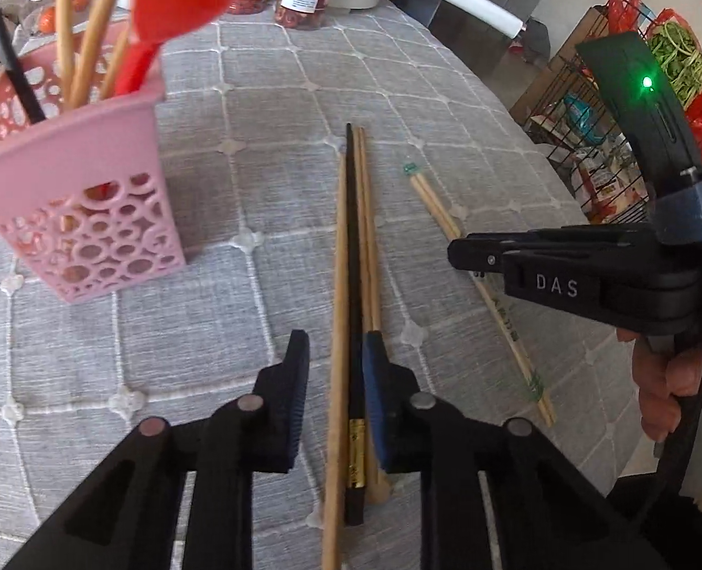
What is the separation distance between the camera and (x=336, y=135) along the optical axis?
0.21 m

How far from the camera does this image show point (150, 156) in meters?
0.07

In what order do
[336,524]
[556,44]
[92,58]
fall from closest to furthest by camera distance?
[92,58]
[336,524]
[556,44]

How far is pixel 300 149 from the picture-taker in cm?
19.6

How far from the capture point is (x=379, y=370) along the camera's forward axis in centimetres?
9.4

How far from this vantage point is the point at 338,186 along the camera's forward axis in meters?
0.19

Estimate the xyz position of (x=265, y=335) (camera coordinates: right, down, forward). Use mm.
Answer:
(-39, 23, 143)

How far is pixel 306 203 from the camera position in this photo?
0.591 ft

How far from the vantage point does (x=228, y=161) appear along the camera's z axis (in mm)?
174

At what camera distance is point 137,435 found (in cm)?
5.9

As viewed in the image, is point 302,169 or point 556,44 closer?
point 302,169

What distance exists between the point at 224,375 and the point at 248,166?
4.79 inches

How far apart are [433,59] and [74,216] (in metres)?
0.42

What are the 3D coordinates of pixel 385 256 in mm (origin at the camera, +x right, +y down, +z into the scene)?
(19, -16, 181)

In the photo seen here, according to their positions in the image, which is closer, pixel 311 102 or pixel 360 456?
pixel 360 456

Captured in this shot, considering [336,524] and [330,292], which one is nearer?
[336,524]

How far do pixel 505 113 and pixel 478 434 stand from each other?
0.39 metres

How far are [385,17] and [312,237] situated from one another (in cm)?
42.0

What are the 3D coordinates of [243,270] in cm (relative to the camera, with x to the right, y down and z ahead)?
(-5.2, -0.7, 15.1)

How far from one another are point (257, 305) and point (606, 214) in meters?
0.54

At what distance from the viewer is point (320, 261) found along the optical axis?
0.17 meters

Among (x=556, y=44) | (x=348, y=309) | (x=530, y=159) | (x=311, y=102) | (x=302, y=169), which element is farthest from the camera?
(x=556, y=44)

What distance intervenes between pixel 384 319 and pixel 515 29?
1.525 ft
